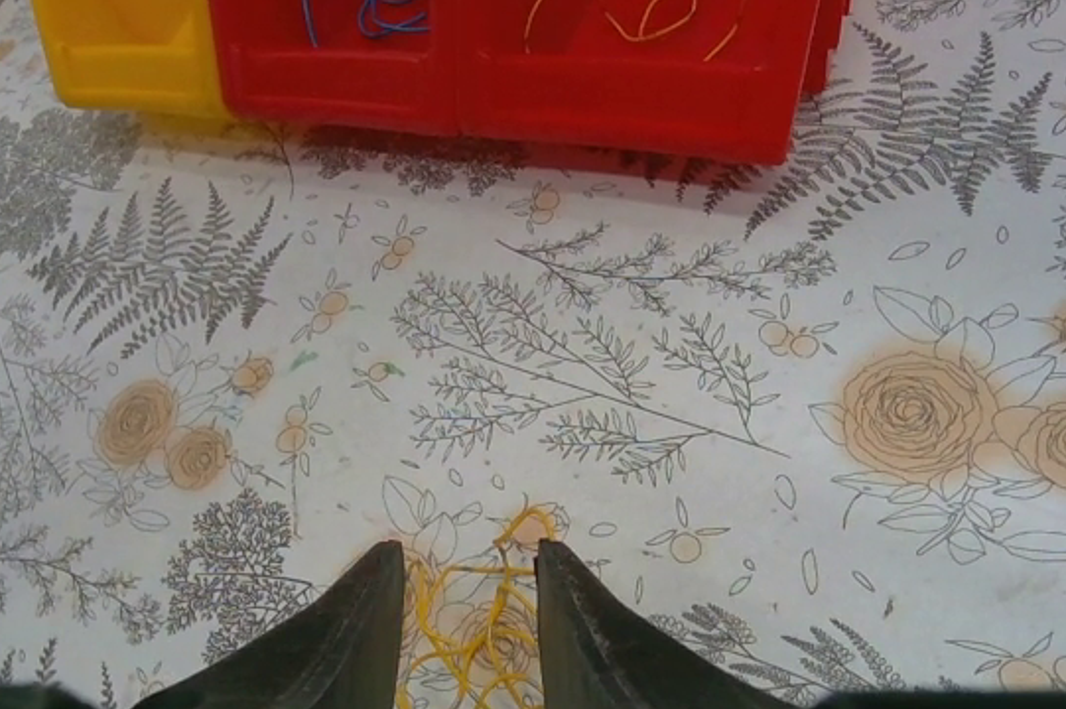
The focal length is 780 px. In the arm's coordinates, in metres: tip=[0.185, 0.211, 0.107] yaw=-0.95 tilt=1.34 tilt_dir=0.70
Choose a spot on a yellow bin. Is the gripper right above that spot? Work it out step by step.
Yellow bin: pixel (131, 48)
Where the gripper would land: (576, 658)
Error right in the picture ≈ -0.185 m
Error up in the picture ≈ 0.286 m
Picture right, in the arm's axes = (cos(yaw), sin(yaw)) = (cos(-0.95), sin(-0.95)) = (0.582, -0.813)
Picture up, in the arm's axes = (-sin(yaw), cos(yaw)) = (0.813, 0.582)
Move = error right * picture right + error up * picture up = -0.185 * (0.582, -0.813) + 0.286 * (0.813, 0.582) = (0.125, 0.317) m
Target = tip + move = (0.185, 0.211) + (0.125, 0.317) = (0.310, 0.528) m
Distance to move = sqrt(0.125^2 + 0.317^2) = 0.341 m
Lined up (within 0.02 m)? 0.341 >= 0.02, so no
